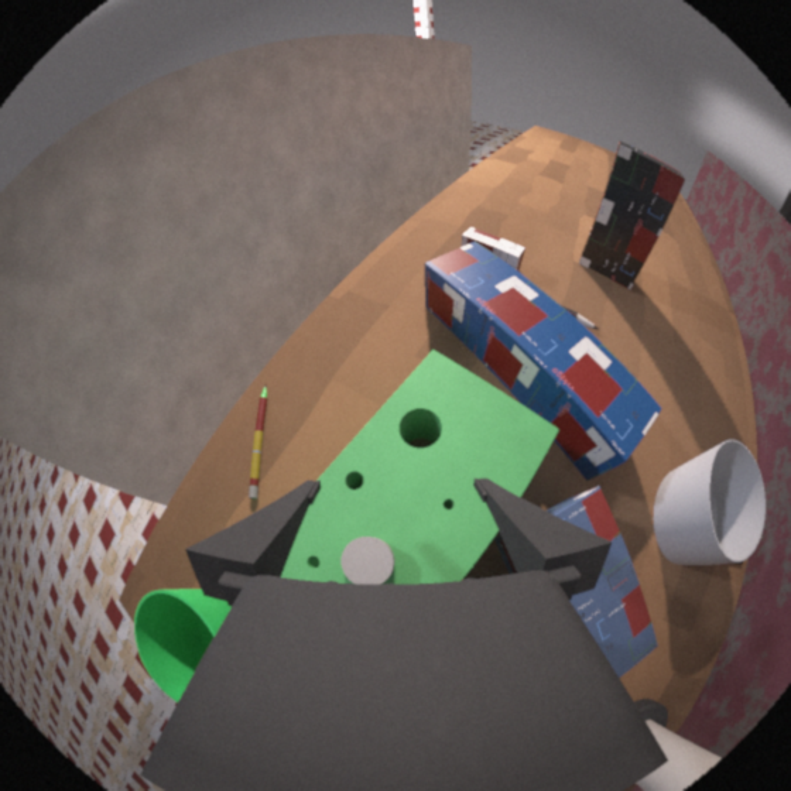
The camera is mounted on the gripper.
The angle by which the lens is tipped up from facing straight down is 28°.
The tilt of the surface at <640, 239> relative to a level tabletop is 90°.
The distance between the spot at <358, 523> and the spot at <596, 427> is 0.178 m.
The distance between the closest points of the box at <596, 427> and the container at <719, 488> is 0.064 m.
